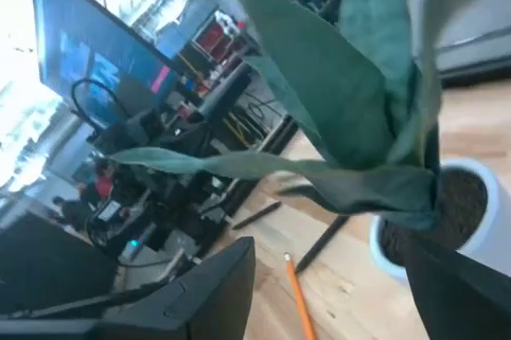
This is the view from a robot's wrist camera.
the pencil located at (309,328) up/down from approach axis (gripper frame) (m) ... 0.20 down
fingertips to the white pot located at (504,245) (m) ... 0.14
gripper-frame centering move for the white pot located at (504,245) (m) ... 0.11 right, then 0.05 down
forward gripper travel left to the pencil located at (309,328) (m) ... 0.18
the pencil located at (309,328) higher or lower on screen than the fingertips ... lower
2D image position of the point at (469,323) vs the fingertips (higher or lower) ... lower
